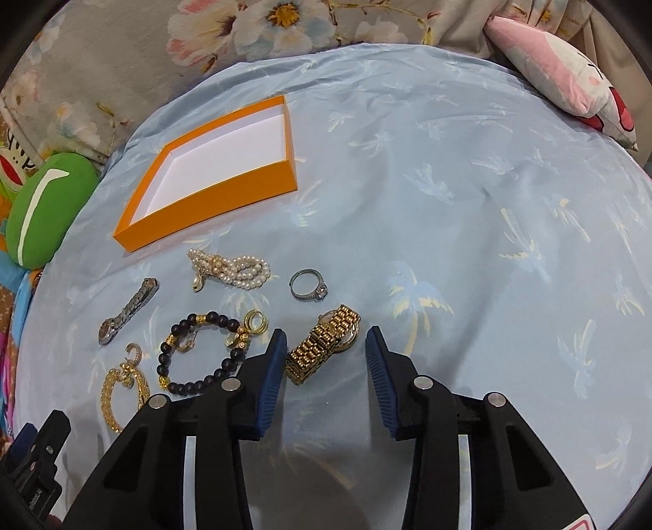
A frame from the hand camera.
which one is more distant the surface at [190, 238] or the surface at [399, 236]
Answer in a sentence.

The surface at [190, 238] sits farther back.

Could you estimate how far the surface at [310, 369] is from the camera (cm)? Tell me briefly.

11.7 cm, roughly.

Let me know the depth of the surface at [210, 281]. Use cm. Answer in a sentence.

It's about 16.8 cm away.

how far away is the surface at [399, 113] from the camera in this shot
Use cm. Answer in a sentence.

That's 24.6 cm.

The surface at [274, 323] or the surface at [328, 442]: which one is farther away from the camera? Answer in a sentence.

I think the surface at [274, 323].

For the log: distance between the surface at [310, 369] and the surface at [328, 442] (cm)? Answer in a sentence.

I get 3.8 cm.

